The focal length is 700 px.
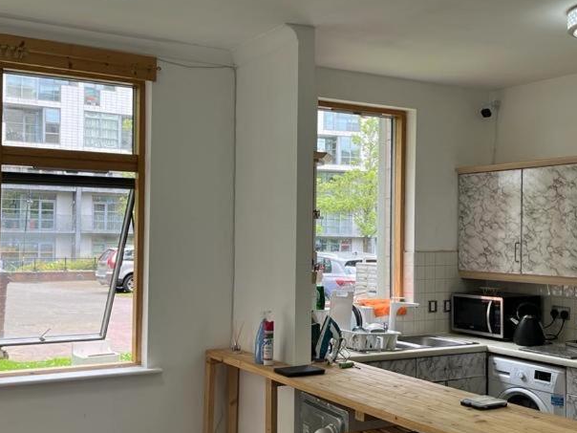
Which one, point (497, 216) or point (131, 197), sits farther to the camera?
point (497, 216)

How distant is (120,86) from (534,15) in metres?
2.33

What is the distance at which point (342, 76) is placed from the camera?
4794 millimetres

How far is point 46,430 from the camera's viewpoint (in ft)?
12.5

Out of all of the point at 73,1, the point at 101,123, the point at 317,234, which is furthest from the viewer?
the point at 317,234

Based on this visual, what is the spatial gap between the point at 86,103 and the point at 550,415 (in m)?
2.93

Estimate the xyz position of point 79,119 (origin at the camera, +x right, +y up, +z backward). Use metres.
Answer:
(-1.20, 0.56, -4.04)

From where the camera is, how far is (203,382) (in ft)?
14.0

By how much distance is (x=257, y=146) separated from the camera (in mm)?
4138

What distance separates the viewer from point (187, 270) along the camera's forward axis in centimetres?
424

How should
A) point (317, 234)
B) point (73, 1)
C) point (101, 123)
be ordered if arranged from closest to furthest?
point (73, 1) → point (101, 123) → point (317, 234)

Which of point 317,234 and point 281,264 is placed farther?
point 317,234

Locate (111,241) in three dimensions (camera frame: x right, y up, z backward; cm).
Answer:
(-105, -15, -414)

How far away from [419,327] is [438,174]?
3.68ft

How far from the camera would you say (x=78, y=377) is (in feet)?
12.7

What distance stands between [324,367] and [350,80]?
2.06 m

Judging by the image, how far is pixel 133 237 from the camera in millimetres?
4216

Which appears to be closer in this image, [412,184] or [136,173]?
[136,173]

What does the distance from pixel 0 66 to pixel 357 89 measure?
230 centimetres

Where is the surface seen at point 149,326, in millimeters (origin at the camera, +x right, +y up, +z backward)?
(-816, -645, -4108)

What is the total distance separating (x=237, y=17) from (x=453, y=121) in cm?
220

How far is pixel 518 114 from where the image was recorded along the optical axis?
5232mm

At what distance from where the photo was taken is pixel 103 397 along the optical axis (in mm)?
3968
